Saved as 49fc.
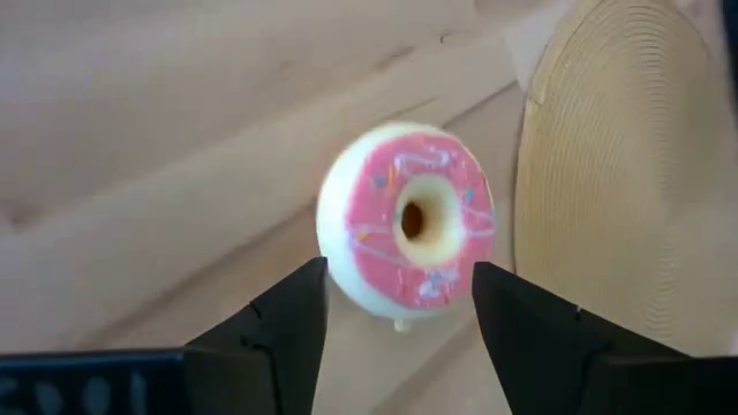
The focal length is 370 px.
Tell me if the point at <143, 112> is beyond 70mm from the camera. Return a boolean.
True
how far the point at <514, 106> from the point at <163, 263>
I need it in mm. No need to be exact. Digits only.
255
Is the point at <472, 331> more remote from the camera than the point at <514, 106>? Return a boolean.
False
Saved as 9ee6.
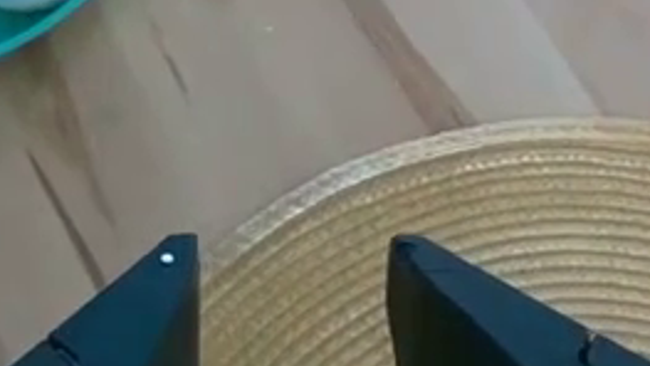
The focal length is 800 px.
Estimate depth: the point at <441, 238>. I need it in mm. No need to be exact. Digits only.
266
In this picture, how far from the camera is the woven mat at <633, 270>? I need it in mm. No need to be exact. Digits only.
273
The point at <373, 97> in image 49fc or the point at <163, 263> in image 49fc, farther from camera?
point at <373, 97> in image 49fc
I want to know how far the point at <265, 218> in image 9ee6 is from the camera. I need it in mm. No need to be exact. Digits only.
260
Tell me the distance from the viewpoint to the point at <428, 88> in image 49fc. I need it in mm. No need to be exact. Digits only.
238
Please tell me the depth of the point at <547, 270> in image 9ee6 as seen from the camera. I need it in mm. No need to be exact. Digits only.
269
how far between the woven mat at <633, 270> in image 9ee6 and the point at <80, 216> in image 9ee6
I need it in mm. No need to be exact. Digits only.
179
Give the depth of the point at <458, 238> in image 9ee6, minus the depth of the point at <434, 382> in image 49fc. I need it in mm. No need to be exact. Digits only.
51
